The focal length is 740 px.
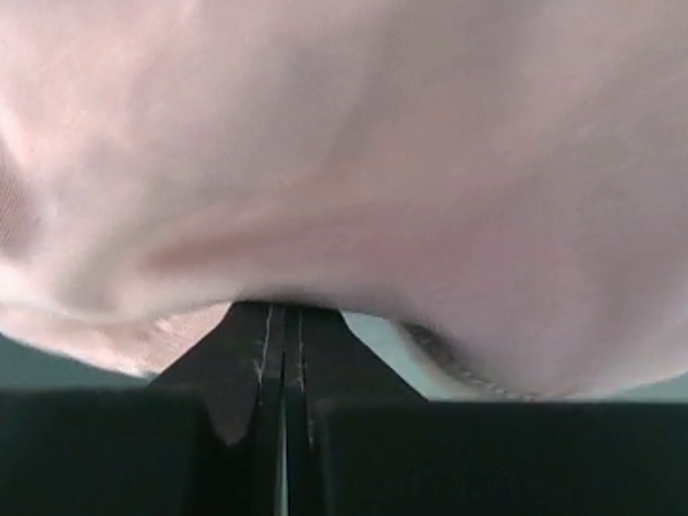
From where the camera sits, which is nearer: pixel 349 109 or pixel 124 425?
pixel 124 425

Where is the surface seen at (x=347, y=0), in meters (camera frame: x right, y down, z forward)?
(0.001, -0.038, 0.108)

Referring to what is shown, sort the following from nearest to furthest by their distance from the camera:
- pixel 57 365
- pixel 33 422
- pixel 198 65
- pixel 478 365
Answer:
1. pixel 33 422
2. pixel 198 65
3. pixel 478 365
4. pixel 57 365

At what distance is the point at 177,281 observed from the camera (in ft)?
0.42

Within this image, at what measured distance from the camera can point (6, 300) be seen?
5.18 inches

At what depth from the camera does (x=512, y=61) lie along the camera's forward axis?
12.2cm

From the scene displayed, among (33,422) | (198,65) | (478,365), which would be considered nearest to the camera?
(33,422)

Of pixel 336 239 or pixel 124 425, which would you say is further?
pixel 336 239

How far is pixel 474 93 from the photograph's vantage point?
123 millimetres

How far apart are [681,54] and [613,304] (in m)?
0.05

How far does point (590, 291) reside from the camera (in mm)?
141

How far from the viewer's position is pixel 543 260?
13.8cm

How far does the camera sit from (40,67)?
0.12 meters

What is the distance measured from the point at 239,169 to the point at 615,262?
0.235 ft

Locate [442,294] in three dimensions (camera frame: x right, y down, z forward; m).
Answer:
(0.017, 0.006, 0.134)

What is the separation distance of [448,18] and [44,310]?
8.6 cm

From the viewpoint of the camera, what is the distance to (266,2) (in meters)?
0.11

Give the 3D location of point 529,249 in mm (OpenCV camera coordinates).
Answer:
(33, -2, 137)

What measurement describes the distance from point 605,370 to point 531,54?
65 mm

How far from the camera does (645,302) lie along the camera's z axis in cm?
14.3

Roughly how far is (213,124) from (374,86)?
0.086ft

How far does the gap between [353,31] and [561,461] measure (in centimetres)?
8.8

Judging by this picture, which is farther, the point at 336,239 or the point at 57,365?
the point at 57,365
